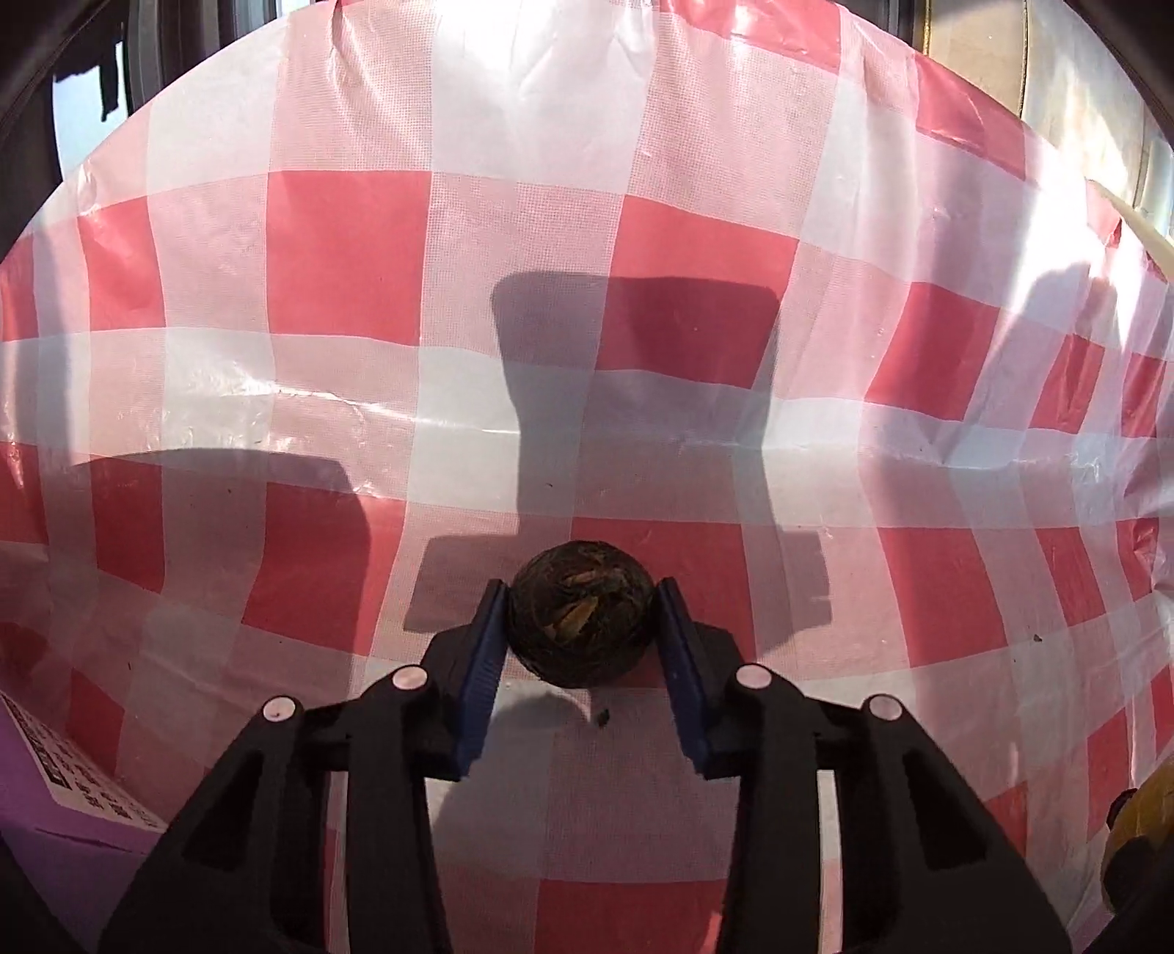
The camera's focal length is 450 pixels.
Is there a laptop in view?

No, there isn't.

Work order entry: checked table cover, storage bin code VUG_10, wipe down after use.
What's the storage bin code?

The storage bin code is VUG_10.

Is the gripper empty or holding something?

Holding something

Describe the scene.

A two-fingered black gripper holds a dark brown, roundish object above a surface covered with a shiny red-and-white checked cloth. Strong light casts shadows across the cloth. Part of a purple box shows at the lower left, and a yellow and dark object is at the right edge.

What gripper opening do I need for the object @ (582, 613)?

0.034 m

